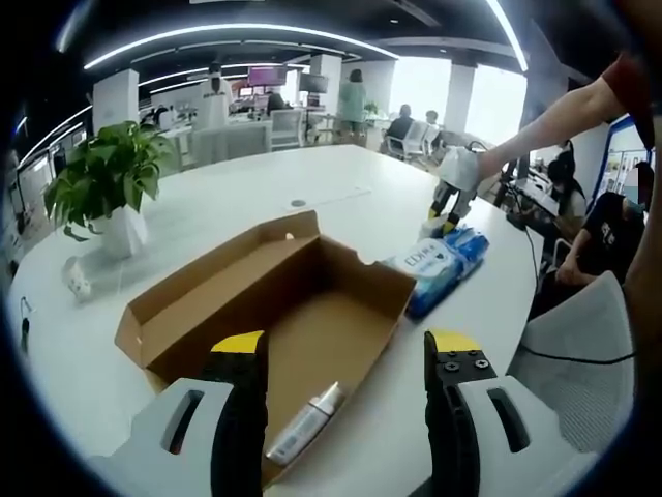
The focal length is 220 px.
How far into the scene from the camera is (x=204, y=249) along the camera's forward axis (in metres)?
0.395

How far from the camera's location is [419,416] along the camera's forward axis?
7.33 inches

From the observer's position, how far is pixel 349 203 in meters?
0.605

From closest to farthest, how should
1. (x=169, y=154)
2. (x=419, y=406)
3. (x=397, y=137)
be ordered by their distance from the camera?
(x=419, y=406), (x=169, y=154), (x=397, y=137)

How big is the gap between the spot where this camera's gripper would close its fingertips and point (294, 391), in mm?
158

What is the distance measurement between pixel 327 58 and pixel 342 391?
700.8 cm

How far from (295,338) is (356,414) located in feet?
0.423

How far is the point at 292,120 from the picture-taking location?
2.616 m

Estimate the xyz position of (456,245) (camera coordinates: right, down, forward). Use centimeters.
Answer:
(22.6, 1.1, 38.5)

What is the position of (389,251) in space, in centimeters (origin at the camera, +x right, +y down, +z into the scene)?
(10.1, 2.2, 44.7)

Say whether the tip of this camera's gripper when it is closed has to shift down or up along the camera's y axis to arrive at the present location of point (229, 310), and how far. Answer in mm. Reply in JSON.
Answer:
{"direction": "down", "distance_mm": 26}

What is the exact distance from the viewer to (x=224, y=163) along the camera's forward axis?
874 millimetres

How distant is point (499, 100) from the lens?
305.9cm

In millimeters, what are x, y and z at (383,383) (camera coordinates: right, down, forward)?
(53, 177, 226)

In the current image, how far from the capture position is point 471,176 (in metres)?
0.339

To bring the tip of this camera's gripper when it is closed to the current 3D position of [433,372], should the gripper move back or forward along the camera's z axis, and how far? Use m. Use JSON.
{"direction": "back", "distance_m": 0.050}

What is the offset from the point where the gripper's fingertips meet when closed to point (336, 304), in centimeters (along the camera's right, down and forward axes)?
(-0.3, 4.7, 19.7)

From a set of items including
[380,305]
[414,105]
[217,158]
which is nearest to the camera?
[380,305]

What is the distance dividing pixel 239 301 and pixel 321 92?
13.405 ft

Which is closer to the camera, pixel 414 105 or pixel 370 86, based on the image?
pixel 414 105

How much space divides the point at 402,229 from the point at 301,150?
0.793 m

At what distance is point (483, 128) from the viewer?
3580mm

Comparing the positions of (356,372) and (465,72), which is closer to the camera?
(356,372)

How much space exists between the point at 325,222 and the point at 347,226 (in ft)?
0.171

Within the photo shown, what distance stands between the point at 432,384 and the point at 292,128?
311.3 cm

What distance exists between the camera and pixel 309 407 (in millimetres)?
175

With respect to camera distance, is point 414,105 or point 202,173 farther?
point 414,105
